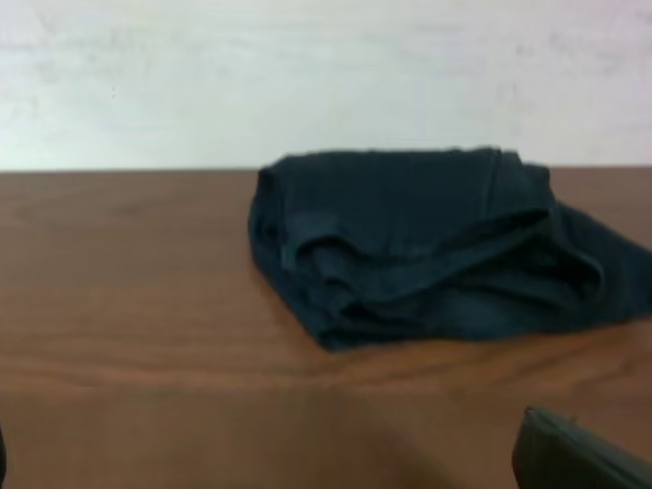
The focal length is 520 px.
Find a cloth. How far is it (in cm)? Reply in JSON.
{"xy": [417, 243], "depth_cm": 39.5}
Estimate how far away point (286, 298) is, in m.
0.381
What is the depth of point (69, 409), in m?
0.307
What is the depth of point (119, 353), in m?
0.347
